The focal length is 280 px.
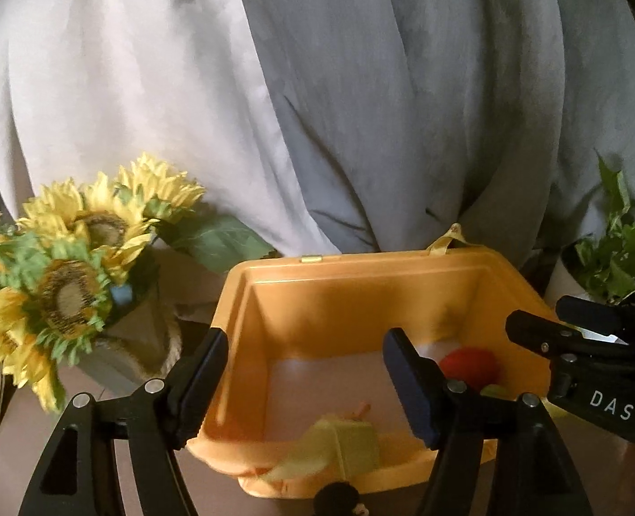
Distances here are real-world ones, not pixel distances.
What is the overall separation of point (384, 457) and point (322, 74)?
287 millimetres

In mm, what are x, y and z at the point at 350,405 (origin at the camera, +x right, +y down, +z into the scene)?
(37, 159, 267)

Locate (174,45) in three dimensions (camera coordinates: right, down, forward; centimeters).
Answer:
(-12.5, -19.2, 16.7)

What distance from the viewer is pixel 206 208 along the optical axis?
0.279 m

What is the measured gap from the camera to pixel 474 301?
0.289 m

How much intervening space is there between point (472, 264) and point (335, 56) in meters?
0.248

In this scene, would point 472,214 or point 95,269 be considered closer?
point 95,269

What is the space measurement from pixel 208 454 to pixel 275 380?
186 mm

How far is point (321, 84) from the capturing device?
0.723 ft

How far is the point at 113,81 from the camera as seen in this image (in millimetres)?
196

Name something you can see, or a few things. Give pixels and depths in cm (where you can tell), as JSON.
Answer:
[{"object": "orange plastic bin", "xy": [353, 269], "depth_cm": 26.4}, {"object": "yellow-green tag", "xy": [335, 445], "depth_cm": 10.9}, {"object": "sunflower bouquet", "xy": [66, 269]}]

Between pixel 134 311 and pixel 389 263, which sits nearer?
pixel 134 311

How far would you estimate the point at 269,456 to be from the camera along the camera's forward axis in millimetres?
111

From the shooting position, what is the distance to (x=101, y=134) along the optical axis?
8.54 inches

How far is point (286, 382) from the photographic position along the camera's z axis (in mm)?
293

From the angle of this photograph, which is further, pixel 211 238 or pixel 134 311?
pixel 211 238

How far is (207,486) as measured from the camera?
0.186m

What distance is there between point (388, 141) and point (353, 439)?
0.773 feet
